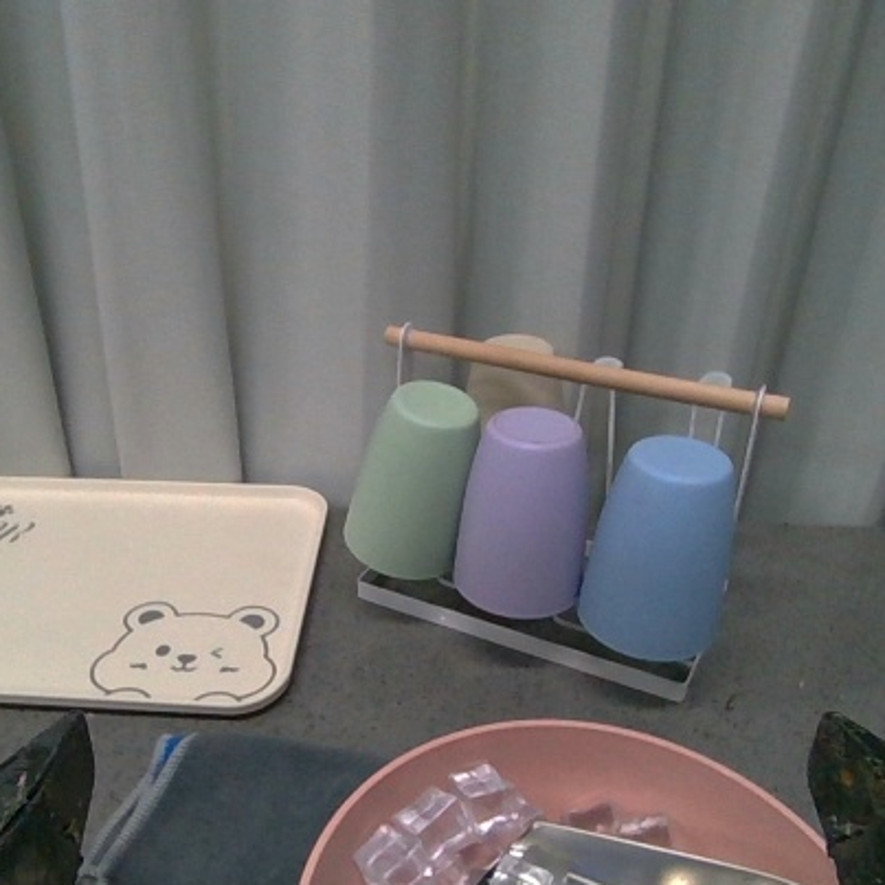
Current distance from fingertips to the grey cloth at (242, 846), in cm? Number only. 35.0
